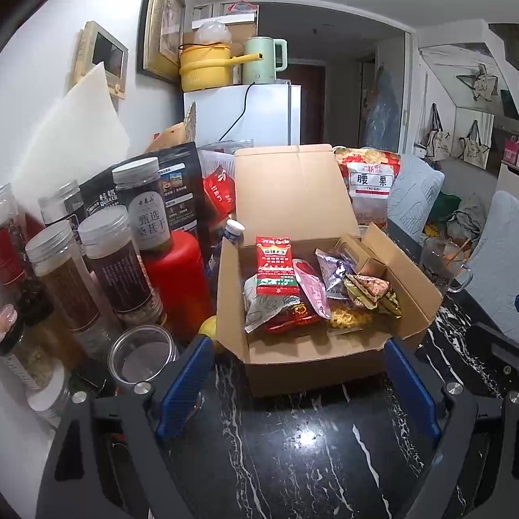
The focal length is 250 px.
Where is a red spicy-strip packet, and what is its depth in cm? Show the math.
Location: (276, 274)
Opposite edges: (257, 266), (292, 266)
Size in the image = 292 - 257 = 35 px
Real size ≈ 5.1 cm
Depth = focal length × real size / size in the image = 250 × 5.1 / 35 = 36.4 cm
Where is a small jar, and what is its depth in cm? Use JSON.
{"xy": [105, 233], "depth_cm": 17.4}
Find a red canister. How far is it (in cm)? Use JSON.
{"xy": [178, 276], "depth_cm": 29.0}
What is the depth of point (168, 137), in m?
0.33
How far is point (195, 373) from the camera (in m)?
0.09
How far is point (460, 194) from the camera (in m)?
1.90
